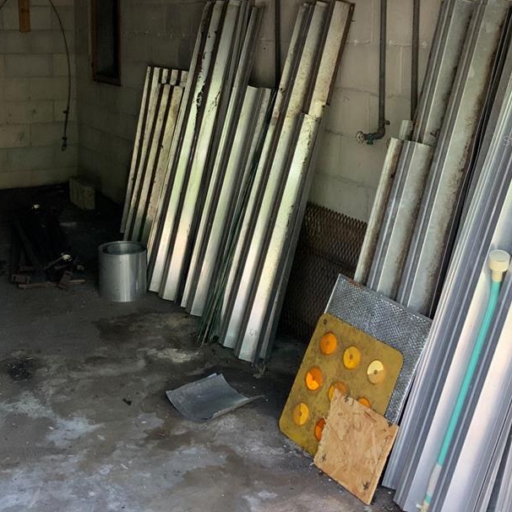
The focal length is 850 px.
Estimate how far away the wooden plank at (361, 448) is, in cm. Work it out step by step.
Edges: (367, 406), (338, 484)
Real size ≈ 26.7 cm
Size in the image = √((367 − 338)² + (484 − 406)²) = 83 px
Distance from the camera = focal length × real size / size in the image = 850 × 26.7 / 83 = 273.4 cm
